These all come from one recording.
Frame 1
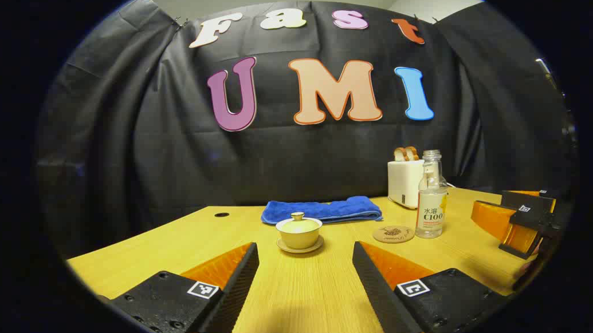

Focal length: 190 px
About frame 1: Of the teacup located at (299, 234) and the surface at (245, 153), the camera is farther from the surface at (245, 153).
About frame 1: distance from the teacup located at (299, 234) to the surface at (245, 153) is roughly 494 millimetres
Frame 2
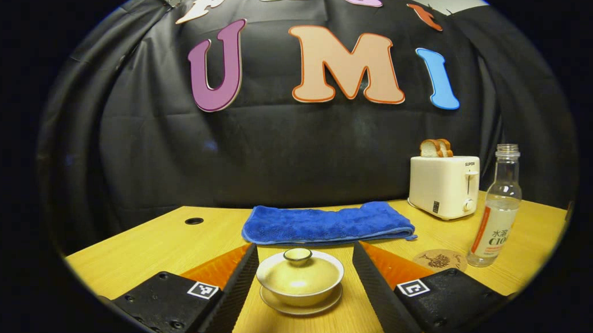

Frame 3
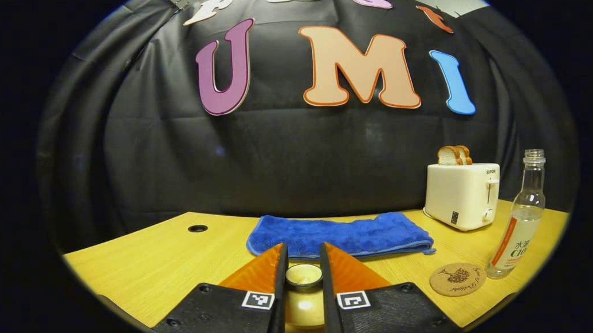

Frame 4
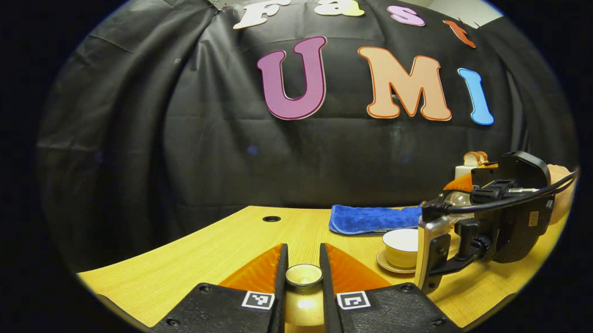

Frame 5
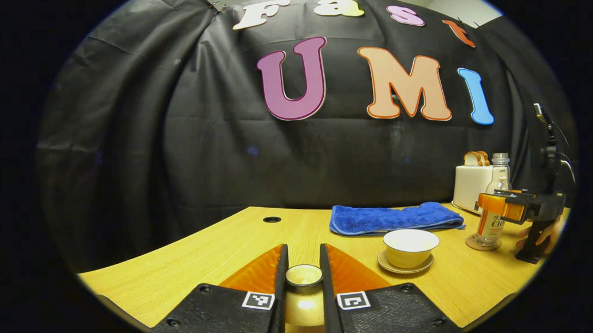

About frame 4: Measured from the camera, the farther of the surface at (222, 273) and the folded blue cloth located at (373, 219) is the folded blue cloth located at (373, 219).
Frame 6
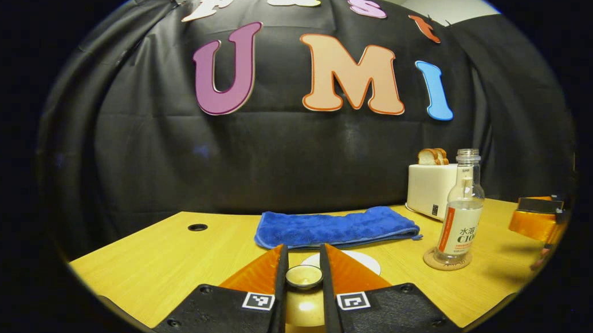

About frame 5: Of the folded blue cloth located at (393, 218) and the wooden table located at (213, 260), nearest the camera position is the wooden table.
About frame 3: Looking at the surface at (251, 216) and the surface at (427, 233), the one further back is the surface at (251, 216).
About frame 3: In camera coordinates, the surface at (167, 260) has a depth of 217 millimetres.
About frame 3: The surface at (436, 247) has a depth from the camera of 224 millimetres.
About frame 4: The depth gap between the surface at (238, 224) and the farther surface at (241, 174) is 206 millimetres.
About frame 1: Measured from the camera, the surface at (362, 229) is 378 millimetres away.
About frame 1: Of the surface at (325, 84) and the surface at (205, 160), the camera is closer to the surface at (325, 84).
